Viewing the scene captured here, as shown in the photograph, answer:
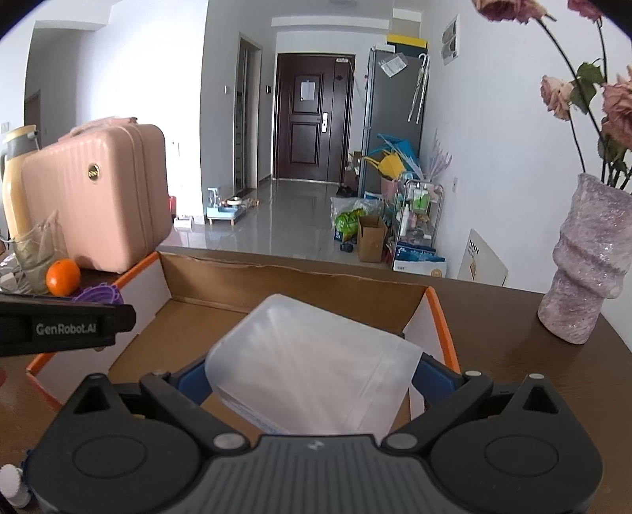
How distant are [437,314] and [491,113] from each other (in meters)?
1.30

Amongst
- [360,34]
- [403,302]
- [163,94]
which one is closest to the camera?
[403,302]

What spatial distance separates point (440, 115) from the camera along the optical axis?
5.943 ft

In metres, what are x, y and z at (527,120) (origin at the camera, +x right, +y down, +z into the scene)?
(0.750, -0.589, 0.723)

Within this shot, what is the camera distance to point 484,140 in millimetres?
1108

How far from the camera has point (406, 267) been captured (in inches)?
61.43

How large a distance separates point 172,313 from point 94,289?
16.6 cm

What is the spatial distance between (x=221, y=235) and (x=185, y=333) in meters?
2.43

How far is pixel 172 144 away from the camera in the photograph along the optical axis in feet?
7.59

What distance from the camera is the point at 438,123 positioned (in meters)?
1.87

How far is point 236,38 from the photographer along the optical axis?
7.528 feet

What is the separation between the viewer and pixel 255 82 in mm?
3157

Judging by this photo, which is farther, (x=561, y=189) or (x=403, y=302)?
(x=561, y=189)

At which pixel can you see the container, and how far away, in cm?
(312,366), 11.2 cm

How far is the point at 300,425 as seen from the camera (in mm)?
95

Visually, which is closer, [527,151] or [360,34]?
[527,151]

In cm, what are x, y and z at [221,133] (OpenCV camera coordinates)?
(-101.3, -161.7, 270.8)

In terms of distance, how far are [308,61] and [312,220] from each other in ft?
9.04
